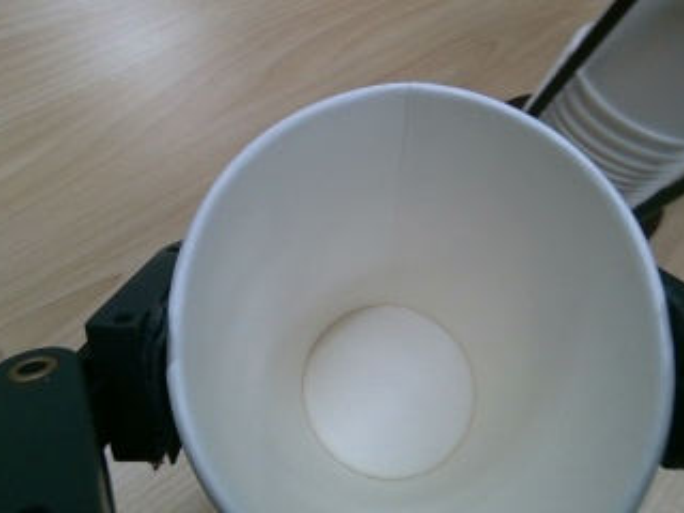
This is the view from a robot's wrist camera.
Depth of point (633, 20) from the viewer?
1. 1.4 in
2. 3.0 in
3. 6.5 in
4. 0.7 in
3. 6.5 in

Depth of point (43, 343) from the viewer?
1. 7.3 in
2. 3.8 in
1. 7.3 in

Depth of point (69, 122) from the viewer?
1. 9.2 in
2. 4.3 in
1. 9.2 in

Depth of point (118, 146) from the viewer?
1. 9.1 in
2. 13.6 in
1. 9.1 in

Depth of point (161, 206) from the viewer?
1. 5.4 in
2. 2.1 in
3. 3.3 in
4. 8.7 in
4. 8.7 in

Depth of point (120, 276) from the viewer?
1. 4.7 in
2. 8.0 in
2. 8.0 in

